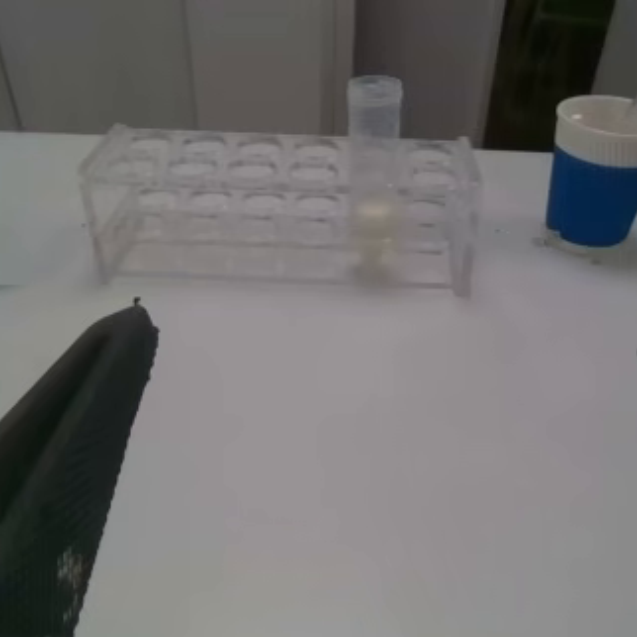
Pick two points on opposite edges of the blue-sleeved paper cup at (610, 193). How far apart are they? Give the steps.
True size ≈ 10.5 cm
Edges: (604, 249), (621, 97)
Size in the image = √((621 - 604)² + (249 - 97)²) = 153 px
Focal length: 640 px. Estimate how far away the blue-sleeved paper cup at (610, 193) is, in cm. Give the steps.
Depth = focal length · true size / size in the image = 640 · 10.5 / 153 = 43.9 cm
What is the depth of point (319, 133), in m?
1.11
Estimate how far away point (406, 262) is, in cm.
42.4
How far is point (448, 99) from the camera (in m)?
1.21
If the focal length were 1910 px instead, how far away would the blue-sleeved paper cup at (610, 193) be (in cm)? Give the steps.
Depth = focal length · true size / size in the image = 1910 · 10.5 / 153 = 131.1 cm
